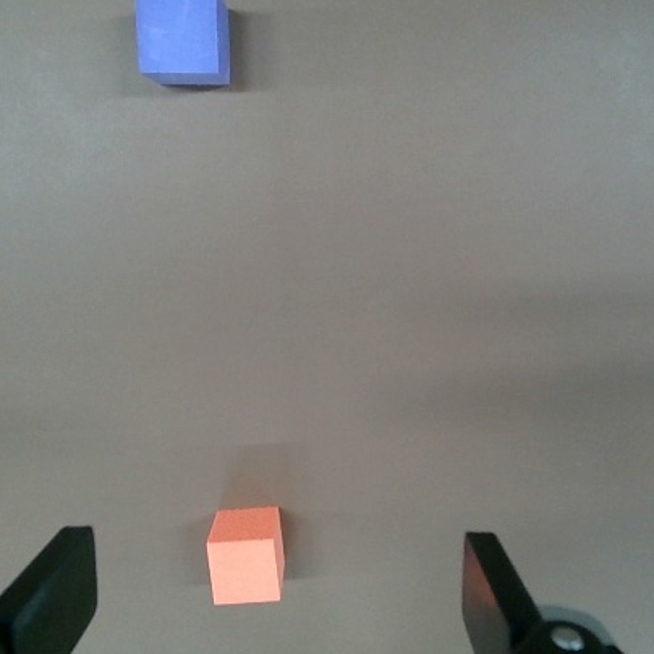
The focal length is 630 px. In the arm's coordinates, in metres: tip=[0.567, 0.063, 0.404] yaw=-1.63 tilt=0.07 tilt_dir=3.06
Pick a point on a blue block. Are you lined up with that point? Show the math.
Blue block: pixel (180, 20)
Spot straight below the gripper: (310, 296)
Offset right in the picture ≈ -0.090 m
Offset up in the picture ≈ 0.218 m
Picture right, in the arm's axes = (cos(yaw), sin(yaw)) = (cos(-1.63), sin(-1.63)) = (-0.059, -0.998)
Picture up, in the arm's axes = (-sin(yaw), cos(yaw)) = (0.998, -0.059)
Move = offset right * picture right + offset up * picture up = -0.090 * (-0.059, -0.998) + 0.218 * (0.998, -0.059) = (0.223, 0.077) m
Goal = tip + move = (0.567, 0.063) + (0.223, 0.077) = (0.790, 0.140) m
Length of the move = sqrt(0.223^2 + 0.077^2) = 0.236 m
Lined up (within 0.02 m)? 0.236 >= 0.02, so no
